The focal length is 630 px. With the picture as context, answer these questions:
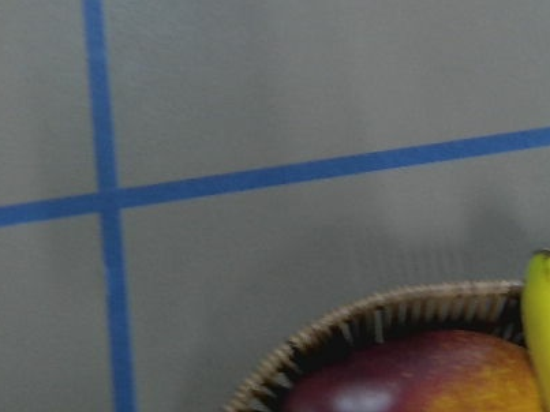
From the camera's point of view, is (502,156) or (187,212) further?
(502,156)

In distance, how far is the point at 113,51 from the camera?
320 millimetres

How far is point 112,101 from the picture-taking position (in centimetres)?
31.6

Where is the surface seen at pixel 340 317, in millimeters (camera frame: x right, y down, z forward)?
(27, 46, 268)

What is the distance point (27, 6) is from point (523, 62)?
0.266 meters

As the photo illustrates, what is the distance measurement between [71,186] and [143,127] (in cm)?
4.6

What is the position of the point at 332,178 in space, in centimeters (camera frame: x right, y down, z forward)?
(2.9, -1.4, 32.2)

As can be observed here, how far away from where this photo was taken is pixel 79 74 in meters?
0.316

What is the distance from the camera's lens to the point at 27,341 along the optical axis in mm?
293

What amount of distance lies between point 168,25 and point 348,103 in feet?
0.339

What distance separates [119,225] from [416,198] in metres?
0.150

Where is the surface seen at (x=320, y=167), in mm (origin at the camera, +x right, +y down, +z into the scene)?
(23, -20, 322)

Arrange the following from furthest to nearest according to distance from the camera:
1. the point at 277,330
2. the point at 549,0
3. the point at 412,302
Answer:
the point at 549,0 > the point at 277,330 > the point at 412,302

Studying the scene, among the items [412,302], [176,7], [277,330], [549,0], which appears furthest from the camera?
[549,0]

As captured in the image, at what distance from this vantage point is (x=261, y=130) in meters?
0.321

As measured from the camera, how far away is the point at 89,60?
31.8cm

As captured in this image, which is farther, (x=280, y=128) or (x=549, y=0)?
(x=549, y=0)

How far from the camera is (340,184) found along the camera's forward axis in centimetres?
32.2

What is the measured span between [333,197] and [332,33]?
0.089 meters

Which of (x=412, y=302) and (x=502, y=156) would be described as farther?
(x=502, y=156)

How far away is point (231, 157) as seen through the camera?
31.7cm

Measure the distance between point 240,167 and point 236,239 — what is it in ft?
0.120

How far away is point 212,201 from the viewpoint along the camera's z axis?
0.313m
